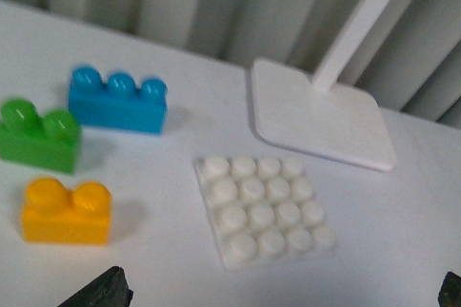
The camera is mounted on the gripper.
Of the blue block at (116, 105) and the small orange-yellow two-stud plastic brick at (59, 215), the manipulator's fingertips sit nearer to the small orange-yellow two-stud plastic brick.
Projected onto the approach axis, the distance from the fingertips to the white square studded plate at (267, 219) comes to 0.25 metres.
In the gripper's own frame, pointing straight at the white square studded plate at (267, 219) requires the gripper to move down.
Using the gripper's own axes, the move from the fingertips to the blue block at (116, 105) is 0.14 metres left, 0.03 metres down and 0.30 metres forward.
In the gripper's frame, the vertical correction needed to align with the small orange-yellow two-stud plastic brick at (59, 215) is 0.08 metres down.
